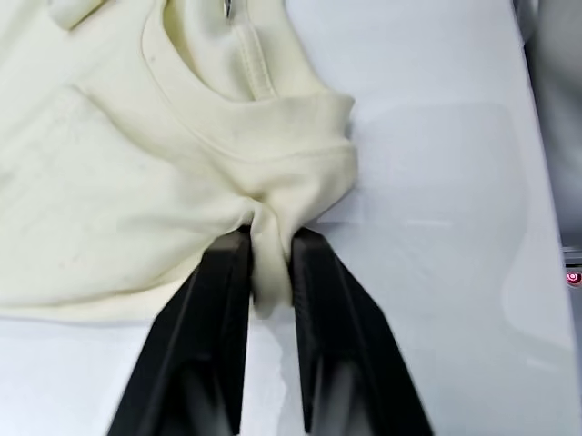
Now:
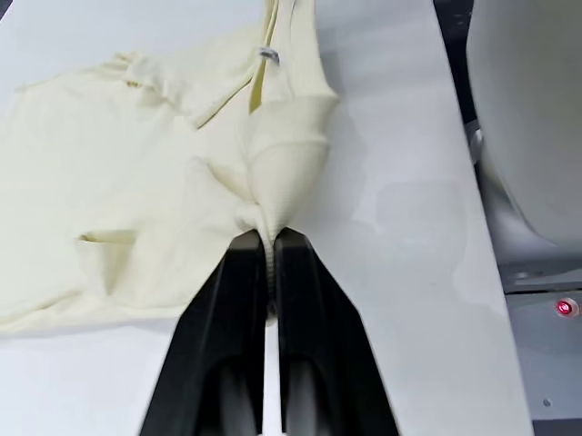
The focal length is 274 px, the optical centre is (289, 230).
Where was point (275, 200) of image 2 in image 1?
moved
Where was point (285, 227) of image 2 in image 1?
on the gripper
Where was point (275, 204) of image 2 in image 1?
moved
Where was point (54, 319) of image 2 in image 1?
out of view
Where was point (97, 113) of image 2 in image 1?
out of view
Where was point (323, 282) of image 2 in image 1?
on the gripper
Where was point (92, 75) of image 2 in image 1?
out of view
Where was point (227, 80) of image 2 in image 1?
out of view
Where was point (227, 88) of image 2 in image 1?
out of view
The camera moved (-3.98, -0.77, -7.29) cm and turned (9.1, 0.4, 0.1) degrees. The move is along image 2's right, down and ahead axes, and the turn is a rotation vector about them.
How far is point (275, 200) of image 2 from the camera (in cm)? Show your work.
Same point in image 1: it moved, so can't triangulate
Depth ≈ 8.7 cm
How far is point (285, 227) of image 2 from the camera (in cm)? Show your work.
Same point in image 1: it moves with the camera, so can't triangulate
Depth ≈ 8.4 cm
